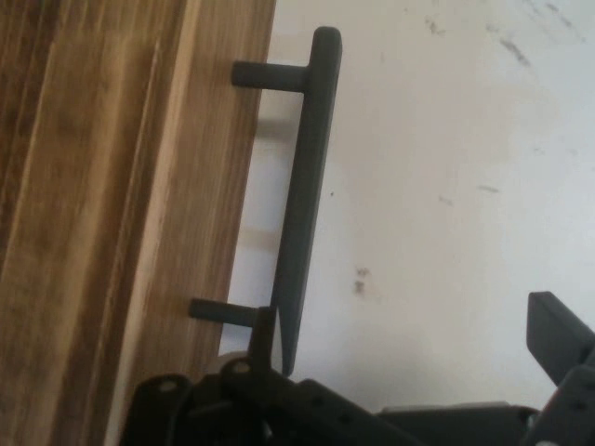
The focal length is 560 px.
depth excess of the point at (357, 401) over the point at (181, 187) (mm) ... 75
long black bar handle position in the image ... (302, 185)
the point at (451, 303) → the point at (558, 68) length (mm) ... 152
